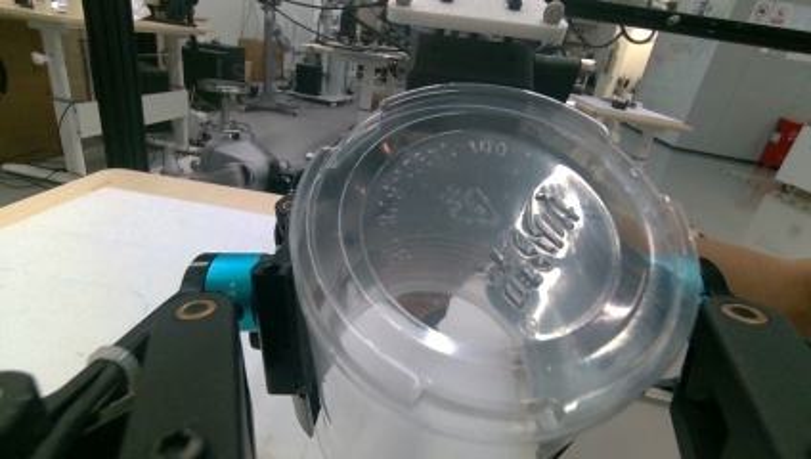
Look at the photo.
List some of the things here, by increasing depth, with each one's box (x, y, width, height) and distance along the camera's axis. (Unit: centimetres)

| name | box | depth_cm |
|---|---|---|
| white desk | [0, 170, 679, 289] | 38.4 |
| white desk | [0, 0, 207, 176] | 180.8 |
| gray stool | [197, 78, 54, 62] | 276.1 |
| red trash bin | [759, 119, 44, 49] | 418.1 |

